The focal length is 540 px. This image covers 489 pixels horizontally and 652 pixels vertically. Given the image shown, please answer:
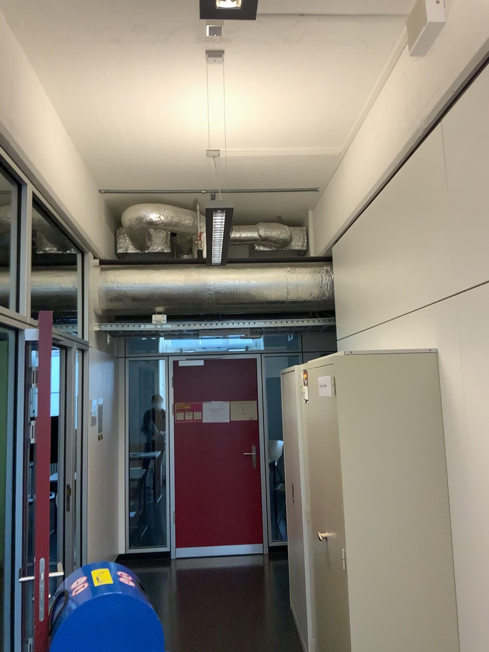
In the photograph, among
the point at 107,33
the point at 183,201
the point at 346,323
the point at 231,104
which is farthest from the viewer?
the point at 183,201

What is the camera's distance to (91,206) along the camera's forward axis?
179 inches

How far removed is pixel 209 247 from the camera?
3354 millimetres

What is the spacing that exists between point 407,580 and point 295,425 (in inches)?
66.0

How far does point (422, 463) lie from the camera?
2557 millimetres

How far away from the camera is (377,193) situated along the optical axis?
348cm

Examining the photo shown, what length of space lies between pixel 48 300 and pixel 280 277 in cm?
202

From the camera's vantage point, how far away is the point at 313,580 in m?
2.92

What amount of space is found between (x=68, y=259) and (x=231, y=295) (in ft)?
4.88

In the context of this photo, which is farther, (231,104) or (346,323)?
(346,323)

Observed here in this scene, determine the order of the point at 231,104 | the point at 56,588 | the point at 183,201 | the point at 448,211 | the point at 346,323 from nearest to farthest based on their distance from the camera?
the point at 56,588
the point at 448,211
the point at 231,104
the point at 346,323
the point at 183,201

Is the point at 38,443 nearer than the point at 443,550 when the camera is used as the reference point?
Yes

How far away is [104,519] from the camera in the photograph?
185 inches

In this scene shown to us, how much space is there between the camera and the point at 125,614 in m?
1.83

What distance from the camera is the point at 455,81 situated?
7.62 feet

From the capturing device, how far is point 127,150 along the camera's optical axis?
4.06 metres

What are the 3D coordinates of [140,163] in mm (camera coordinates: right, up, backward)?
(-818, 1233, -4297)

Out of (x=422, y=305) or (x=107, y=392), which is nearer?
(x=422, y=305)

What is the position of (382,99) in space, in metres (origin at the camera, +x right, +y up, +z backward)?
(0.83, 1.32, -3.26)

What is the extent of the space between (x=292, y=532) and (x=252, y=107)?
10.0ft

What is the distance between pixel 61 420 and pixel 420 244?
9.07 ft

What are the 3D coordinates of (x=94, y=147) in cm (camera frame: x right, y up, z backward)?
(-110, 126, -400)

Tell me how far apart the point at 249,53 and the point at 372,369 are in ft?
5.95
